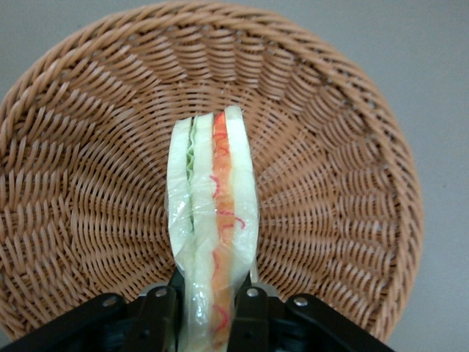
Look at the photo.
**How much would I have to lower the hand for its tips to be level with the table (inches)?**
3.1

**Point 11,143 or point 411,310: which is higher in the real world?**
point 11,143

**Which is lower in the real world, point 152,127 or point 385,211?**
point 152,127

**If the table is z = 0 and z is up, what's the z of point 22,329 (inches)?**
2.1

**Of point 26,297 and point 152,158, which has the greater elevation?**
point 26,297

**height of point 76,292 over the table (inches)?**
0.8

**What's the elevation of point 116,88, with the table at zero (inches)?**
1.0

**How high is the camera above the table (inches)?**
9.2

